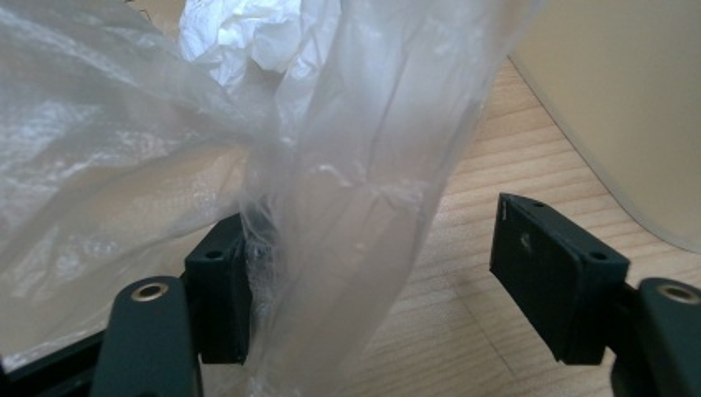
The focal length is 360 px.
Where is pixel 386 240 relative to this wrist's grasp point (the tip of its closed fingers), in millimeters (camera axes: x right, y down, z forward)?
(0, 5, -11)

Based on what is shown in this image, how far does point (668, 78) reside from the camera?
0.11m

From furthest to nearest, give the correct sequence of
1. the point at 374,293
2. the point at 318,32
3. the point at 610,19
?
the point at 318,32 → the point at 610,19 → the point at 374,293

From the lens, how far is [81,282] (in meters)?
0.10

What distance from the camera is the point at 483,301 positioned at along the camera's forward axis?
11.3 centimetres

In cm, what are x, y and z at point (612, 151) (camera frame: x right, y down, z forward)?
(9.8, -1.7, 13.2)

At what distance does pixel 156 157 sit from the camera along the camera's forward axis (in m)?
0.12

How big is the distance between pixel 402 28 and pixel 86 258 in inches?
5.84

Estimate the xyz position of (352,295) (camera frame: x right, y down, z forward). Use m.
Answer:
(0.001, 0.025, 0.093)

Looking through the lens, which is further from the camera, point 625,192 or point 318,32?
point 318,32

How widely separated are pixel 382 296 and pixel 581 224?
0.279 feet

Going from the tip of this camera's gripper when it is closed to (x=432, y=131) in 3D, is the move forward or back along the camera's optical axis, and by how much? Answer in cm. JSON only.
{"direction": "forward", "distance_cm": 2.7}

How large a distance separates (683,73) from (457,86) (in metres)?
0.08

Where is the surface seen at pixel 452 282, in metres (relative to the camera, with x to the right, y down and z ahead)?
(0.033, 0.027, 0.116)

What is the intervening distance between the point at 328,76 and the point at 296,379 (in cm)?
11.4

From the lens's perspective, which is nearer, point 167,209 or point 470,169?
point 167,209

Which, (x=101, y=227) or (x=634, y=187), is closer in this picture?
(x=101, y=227)

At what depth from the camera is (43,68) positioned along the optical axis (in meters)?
0.14

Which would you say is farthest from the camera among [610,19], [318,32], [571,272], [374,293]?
[318,32]

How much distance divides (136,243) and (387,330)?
0.07 metres

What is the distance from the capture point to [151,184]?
114 millimetres

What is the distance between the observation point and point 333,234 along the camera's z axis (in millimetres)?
101

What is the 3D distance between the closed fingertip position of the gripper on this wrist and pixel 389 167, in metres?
0.02

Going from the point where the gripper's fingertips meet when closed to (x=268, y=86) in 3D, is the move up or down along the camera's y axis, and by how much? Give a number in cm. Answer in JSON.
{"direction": "up", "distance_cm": 5.3}

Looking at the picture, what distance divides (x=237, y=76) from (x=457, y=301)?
0.403ft

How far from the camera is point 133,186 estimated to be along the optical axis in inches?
4.45

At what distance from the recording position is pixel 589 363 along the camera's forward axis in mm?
69
